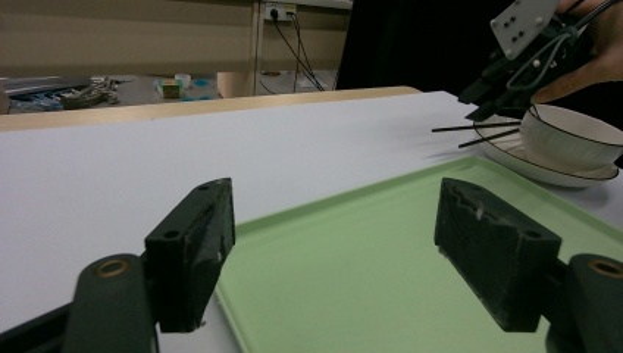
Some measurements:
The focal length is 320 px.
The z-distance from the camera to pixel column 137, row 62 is 143 cm.
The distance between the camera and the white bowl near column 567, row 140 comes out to 38 cm.
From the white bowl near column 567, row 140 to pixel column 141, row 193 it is 47 cm.
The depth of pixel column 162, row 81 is 205 cm.
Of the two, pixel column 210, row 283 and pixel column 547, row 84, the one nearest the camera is pixel column 210, row 283.
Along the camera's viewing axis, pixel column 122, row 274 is 6 cm out.
